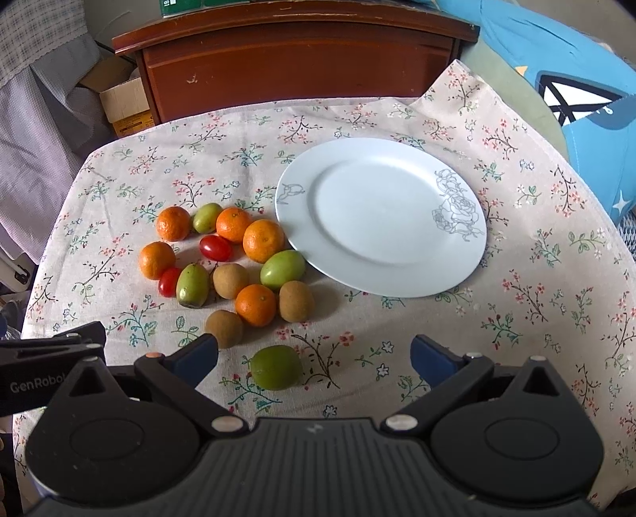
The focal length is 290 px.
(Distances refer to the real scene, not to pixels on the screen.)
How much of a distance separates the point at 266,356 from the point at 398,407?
9.4 centimetres

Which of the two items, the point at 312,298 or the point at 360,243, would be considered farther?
the point at 360,243

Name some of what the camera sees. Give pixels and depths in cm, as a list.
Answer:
- lone green fruit (276, 366): 17.0 cm
- white plate (381, 215): 26.7 cm

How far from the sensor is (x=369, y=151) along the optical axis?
1.018ft

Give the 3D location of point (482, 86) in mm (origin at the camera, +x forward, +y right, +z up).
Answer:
(297, 228, 246)

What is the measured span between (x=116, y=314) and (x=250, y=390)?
0.439 ft

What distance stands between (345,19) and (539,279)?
362mm

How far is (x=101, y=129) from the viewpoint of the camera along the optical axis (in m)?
0.421

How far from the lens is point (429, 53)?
1.044 ft

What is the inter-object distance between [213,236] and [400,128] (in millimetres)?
283

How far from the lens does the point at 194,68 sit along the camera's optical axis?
0.297m

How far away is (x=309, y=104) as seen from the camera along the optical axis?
0.373 meters

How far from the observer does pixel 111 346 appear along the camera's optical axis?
7.57 inches

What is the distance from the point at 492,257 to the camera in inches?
9.60

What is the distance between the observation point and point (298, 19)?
257 millimetres

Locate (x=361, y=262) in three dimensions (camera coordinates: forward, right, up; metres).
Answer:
(0.232, 0.038, 0.004)

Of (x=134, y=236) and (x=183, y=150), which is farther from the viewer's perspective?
(x=183, y=150)
